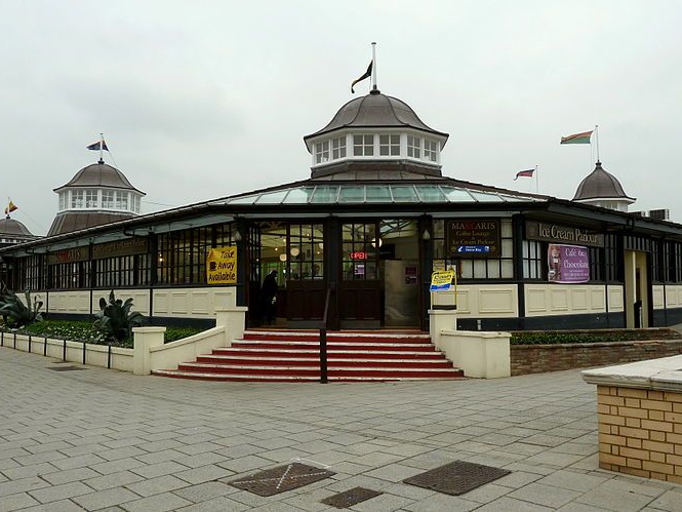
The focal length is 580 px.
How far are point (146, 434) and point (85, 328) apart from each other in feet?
45.7

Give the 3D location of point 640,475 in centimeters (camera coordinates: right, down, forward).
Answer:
(249, 182, 473)

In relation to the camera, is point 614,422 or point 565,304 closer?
point 614,422

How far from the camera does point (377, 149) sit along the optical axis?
18639mm

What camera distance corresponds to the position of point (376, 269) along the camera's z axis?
571 inches

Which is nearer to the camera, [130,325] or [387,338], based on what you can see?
[387,338]

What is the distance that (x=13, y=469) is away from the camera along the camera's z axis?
5653mm

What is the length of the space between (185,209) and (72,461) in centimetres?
1151

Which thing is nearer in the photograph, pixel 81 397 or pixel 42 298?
pixel 81 397

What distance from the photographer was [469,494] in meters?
4.57

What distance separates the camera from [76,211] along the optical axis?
3681cm

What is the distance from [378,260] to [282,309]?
115 inches

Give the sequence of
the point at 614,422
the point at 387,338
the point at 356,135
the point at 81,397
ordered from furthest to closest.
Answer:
the point at 356,135 → the point at 387,338 → the point at 81,397 → the point at 614,422

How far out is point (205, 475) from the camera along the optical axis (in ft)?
17.2

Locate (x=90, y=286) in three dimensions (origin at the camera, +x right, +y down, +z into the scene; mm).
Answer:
(-9585, 1179, 22684)

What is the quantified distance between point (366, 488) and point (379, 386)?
18.8 ft

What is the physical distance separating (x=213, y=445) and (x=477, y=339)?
20.8 ft

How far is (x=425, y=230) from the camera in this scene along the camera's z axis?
14171 mm

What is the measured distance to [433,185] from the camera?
16423mm

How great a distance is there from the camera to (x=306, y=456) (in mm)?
5831

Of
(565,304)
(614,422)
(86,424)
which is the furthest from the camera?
(565,304)

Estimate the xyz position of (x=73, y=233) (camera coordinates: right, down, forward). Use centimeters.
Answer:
(-1038, -88, 2298)

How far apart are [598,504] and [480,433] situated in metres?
2.36
